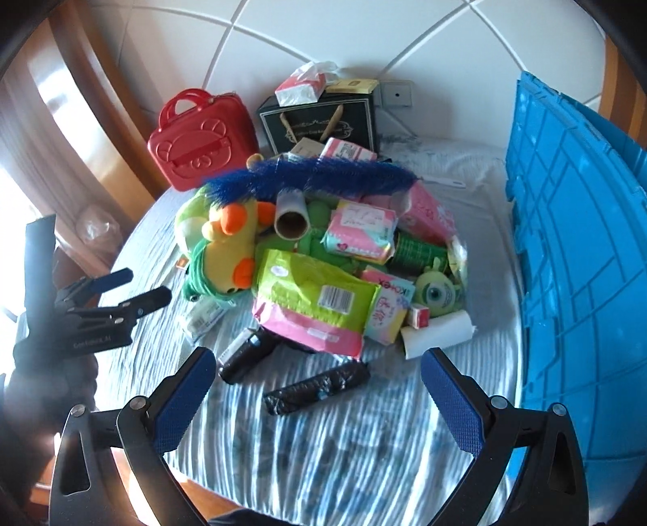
What distance is the surface at (257, 452) from the camera at?
[1] 48 cm
[2] 28 cm
[3] 82 cm

2

What's the z-distance of the surface at (281, 444) from the camera?
[1] 30 cm
[2] 101 cm
[3] 55 cm

1

Less than 80 cm from the camera: is that where the surface at (328, 121) is?
[1] Yes
[2] No

1

The surface at (246, 363) closer than 43 cm to the lens?
[1] Yes
[2] No

1

Work out which of the surface at (241, 352) and the surface at (160, 142) is closer to the camera.
[1] the surface at (160, 142)
[2] the surface at (241, 352)

2

how far the surface at (246, 363) from the surface at (160, 142)
[1] 32 cm
[2] 61 cm

2

what is distance of the surface at (174, 318) to the camera
[1] 81 cm
[2] 40 cm

2

